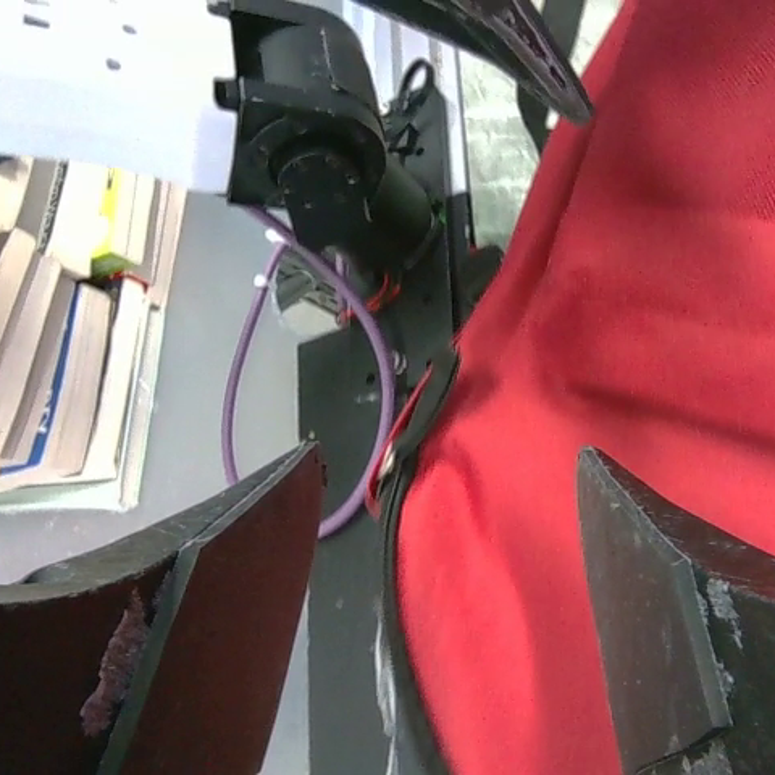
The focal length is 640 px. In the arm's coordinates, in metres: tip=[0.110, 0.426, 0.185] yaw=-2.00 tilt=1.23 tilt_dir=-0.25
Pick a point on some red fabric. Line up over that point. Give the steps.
Red fabric: pixel (727, 305)
Spot straight below the gripper: (536, 494)
Gap right in the image ≈ 0.064 m
Gap up in the image ≈ 0.041 m
Image right, in the arm's axes = (cos(yaw), sin(yaw)) = (cos(-2.00), sin(-2.00)) = (-0.416, -0.909)
Image up, in the arm's axes = (-sin(yaw), cos(yaw)) = (0.909, -0.416)
Move = gap right × image right + gap up × image up = 0.064 × (-0.416, -0.909) + 0.041 × (0.909, -0.416) = (0.011, -0.075) m
Target = tip + move = (0.110, 0.426) + (0.011, -0.075) = (0.121, 0.351) m
Length of the move = √(0.011² + (-0.075)²) = 0.076 m
Lined up before moving (within 0.02 m)? 0.076 ≥ 0.02, so no
